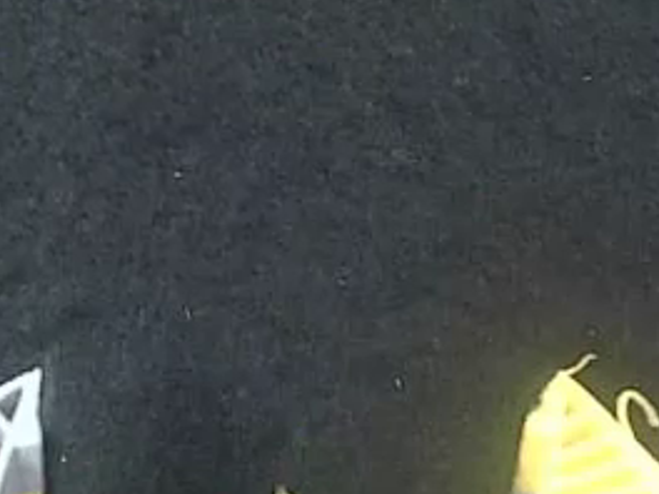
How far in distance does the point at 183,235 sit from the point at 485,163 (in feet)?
0.18

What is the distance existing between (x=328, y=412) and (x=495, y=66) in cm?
7.4

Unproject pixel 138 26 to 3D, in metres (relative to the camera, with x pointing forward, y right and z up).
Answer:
(0.197, -0.033, 0.039)

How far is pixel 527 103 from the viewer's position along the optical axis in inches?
8.31

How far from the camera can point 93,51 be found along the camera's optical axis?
193mm

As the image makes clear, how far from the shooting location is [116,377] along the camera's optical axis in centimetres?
17.1

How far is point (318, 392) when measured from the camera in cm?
17.9

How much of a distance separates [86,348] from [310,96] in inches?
2.41

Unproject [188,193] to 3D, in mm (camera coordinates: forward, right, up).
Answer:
(187, -23, 9)

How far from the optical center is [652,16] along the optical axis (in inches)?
8.90

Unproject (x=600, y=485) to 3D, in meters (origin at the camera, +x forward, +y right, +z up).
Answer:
(0.120, 0.027, -0.024)

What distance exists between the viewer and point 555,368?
0.19m

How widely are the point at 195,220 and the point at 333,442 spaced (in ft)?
0.14

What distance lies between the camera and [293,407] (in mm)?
177

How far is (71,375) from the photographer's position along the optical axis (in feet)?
0.56

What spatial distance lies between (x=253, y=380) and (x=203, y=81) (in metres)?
0.05

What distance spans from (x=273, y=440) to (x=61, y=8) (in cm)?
8.3

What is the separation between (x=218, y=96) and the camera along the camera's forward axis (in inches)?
7.70
